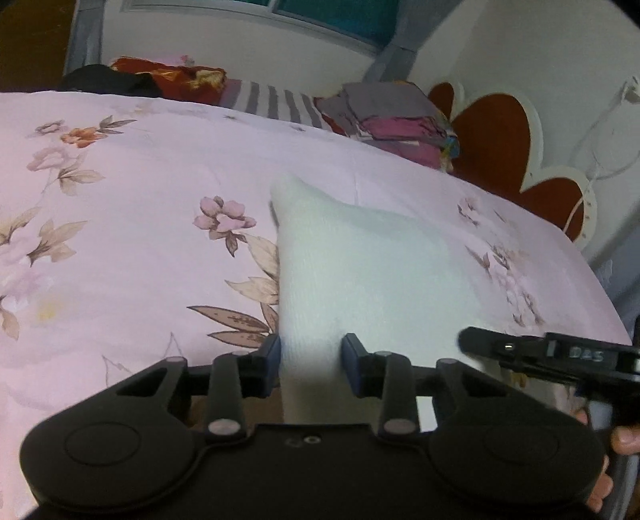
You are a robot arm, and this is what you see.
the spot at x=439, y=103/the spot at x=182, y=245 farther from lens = spot at x=439, y=103
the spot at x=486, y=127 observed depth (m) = 1.162
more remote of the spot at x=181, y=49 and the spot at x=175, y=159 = spot at x=181, y=49
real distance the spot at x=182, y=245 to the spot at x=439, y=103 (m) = 1.838
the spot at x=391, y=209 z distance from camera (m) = 0.336
